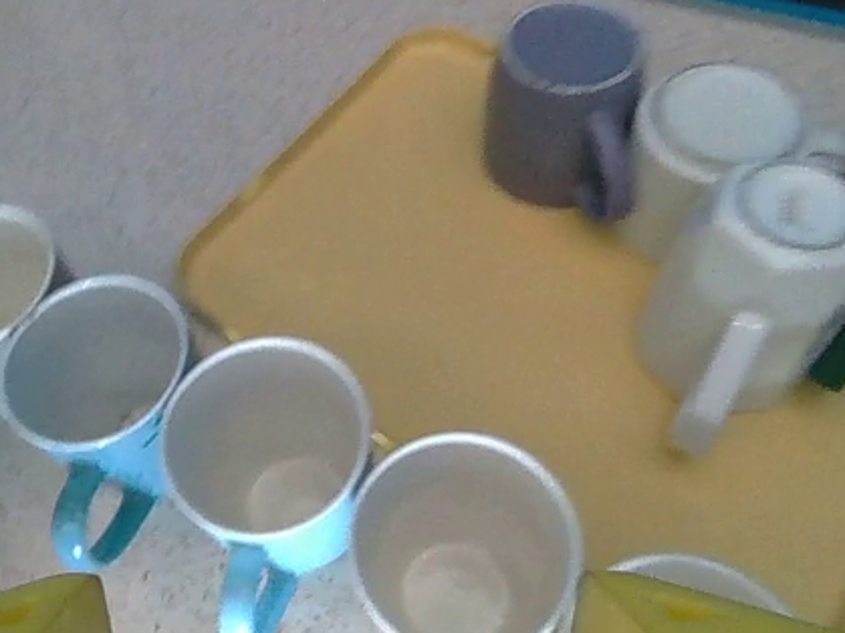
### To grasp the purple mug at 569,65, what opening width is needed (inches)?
2.9 in.

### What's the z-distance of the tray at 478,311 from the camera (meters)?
0.436 m.

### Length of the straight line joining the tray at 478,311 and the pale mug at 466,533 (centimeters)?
12.8 cm.

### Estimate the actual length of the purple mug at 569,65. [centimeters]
11.1 cm.

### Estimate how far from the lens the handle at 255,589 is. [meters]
0.285 m.

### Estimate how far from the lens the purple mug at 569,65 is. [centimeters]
40.6 cm.

